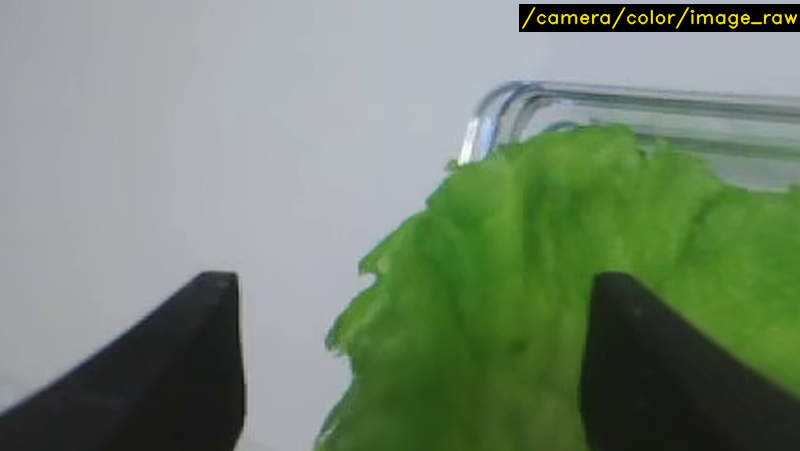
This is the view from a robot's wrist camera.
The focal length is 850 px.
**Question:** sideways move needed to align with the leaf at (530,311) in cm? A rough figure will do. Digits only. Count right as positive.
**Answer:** 2

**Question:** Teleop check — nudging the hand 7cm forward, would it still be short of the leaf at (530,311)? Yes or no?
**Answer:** No

